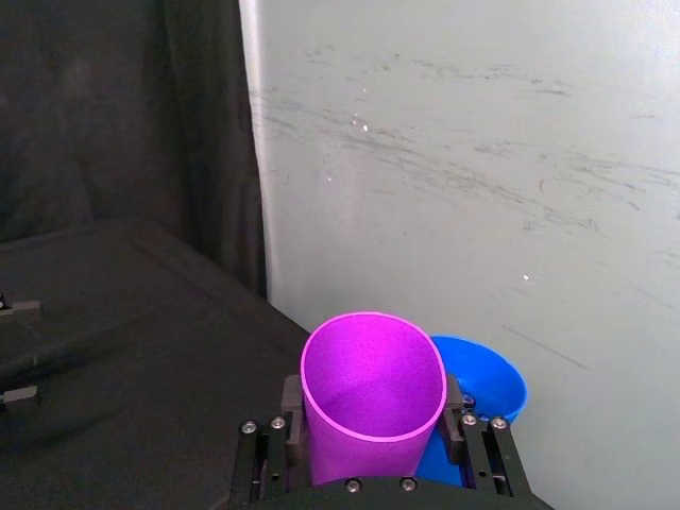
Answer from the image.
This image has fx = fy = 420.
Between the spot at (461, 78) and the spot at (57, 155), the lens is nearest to the spot at (461, 78).
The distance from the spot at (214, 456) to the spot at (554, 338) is 45cm.
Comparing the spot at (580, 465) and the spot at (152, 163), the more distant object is the spot at (152, 163).
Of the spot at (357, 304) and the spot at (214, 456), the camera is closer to the spot at (214, 456).
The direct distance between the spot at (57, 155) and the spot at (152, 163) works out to 15cm.
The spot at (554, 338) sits 56cm from the camera.
